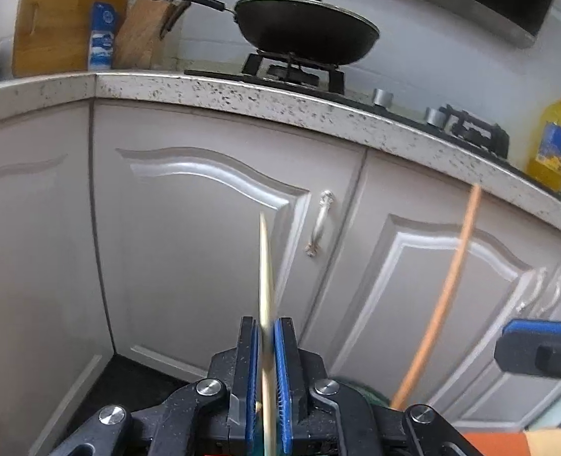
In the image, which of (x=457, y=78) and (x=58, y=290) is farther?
(x=457, y=78)

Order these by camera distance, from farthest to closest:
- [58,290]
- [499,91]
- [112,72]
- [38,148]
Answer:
[499,91] > [58,290] > [112,72] > [38,148]

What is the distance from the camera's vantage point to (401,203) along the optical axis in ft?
1.42

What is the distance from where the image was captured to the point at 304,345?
58.4 cm

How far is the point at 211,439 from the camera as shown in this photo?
0.06 m

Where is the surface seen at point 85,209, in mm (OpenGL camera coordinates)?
(-365, 43, -503)

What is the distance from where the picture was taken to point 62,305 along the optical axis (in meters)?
0.48

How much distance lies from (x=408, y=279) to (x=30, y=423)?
2.528 feet

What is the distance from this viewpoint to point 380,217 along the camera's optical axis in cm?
44.8

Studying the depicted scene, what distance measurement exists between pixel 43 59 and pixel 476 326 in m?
1.10

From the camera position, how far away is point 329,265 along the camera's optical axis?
0.50 m

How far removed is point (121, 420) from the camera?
5.7 cm

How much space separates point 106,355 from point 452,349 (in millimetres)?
837

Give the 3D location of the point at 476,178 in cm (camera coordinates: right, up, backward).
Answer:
(27.6, 7.5, -37.2)

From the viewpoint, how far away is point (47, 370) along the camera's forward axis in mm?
436

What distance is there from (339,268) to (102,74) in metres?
0.50

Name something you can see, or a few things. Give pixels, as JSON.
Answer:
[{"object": "thin pale stick", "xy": [267, 277]}]

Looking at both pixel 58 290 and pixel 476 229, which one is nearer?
pixel 476 229
